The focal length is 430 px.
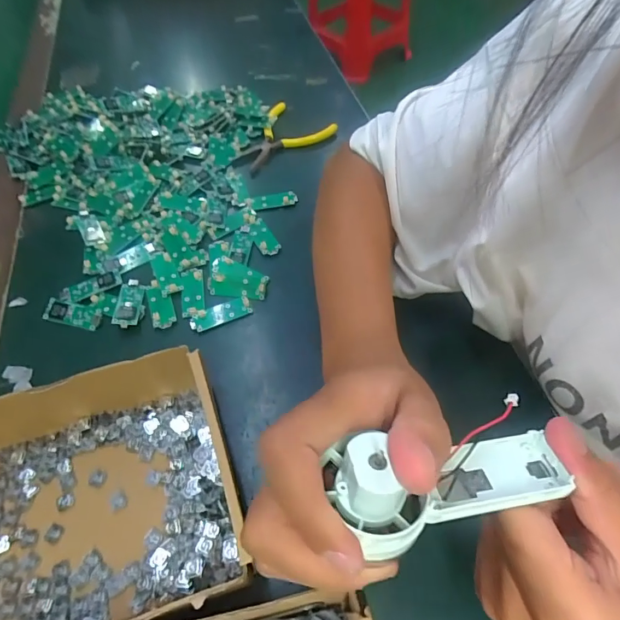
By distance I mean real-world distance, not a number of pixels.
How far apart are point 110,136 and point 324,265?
315mm

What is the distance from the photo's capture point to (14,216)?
42.9cm

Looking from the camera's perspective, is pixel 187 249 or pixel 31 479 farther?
pixel 187 249

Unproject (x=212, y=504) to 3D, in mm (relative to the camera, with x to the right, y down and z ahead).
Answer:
(-60, 121, 268)

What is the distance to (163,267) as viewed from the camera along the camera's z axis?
38.9 cm

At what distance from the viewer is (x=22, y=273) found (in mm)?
393

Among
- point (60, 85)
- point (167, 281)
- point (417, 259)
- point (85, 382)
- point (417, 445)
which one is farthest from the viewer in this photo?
point (60, 85)

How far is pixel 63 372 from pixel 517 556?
0.324 meters

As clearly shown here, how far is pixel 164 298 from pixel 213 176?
15.7 cm

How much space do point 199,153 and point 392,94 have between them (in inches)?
80.99

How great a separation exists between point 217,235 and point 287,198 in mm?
82

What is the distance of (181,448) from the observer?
0.289m

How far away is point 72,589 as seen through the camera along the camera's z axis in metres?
0.247

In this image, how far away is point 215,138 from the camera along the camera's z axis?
0.483 m

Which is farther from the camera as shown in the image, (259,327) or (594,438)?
(259,327)

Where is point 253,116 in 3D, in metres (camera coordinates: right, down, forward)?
(-0.068, -0.231, 0.514)

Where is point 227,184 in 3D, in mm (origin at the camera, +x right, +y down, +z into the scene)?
(-87, -133, 457)

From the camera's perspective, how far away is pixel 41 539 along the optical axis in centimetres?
26.3

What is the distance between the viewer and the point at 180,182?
17.69 inches

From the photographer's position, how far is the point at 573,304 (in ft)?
0.804

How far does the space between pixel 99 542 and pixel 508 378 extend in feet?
1.010

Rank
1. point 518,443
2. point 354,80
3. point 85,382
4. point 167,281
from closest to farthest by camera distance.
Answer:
1. point 518,443
2. point 85,382
3. point 167,281
4. point 354,80

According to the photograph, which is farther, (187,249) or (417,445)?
(187,249)
